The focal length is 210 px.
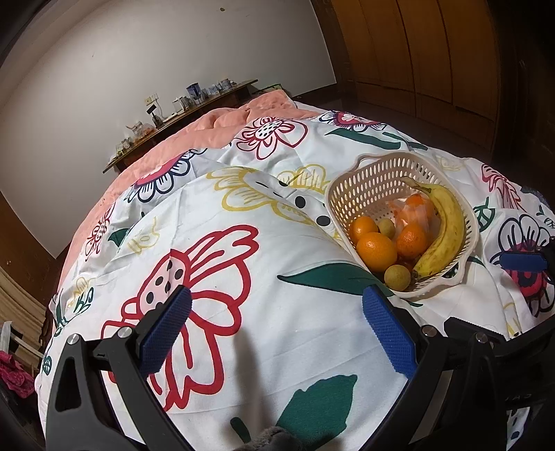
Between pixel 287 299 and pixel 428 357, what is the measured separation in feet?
0.299

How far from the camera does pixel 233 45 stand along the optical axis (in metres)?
1.949

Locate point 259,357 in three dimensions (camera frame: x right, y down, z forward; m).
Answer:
(-0.009, 0.074, 0.106)

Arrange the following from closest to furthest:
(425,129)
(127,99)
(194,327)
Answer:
(194,327)
(425,129)
(127,99)

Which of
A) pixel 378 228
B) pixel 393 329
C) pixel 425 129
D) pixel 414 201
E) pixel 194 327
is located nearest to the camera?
pixel 393 329

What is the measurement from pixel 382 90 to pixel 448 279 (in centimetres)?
210.5

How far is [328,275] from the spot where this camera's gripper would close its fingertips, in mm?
36

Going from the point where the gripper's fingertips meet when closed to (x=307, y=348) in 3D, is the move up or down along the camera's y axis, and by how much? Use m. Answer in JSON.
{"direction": "down", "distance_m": 0.028}

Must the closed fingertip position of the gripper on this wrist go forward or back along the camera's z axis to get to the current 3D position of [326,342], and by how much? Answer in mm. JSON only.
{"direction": "back", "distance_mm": 34}

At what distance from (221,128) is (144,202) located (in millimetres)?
425

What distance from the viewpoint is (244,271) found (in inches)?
6.25

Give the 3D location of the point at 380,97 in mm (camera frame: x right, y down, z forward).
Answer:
(1029, -1271, 1618)

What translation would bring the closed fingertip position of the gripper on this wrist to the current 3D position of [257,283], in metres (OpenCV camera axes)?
(-0.012, 0.004, 0.014)

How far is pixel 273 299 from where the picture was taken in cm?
12.9

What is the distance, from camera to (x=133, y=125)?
2.007 meters

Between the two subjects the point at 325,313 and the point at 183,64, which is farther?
the point at 183,64

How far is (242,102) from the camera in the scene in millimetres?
2118

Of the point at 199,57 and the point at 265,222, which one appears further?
the point at 199,57

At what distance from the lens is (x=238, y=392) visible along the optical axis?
97 mm

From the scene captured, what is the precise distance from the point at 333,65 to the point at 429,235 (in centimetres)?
352.0

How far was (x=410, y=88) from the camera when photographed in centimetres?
123.4

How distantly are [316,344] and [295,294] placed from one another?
0.120 feet

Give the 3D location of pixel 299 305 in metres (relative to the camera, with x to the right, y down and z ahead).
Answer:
(0.014, 0.046, 0.120)

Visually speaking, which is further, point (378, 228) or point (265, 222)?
point (378, 228)

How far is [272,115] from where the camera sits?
0.788m

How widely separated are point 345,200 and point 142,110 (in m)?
2.809

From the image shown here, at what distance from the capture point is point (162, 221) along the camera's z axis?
27.2cm
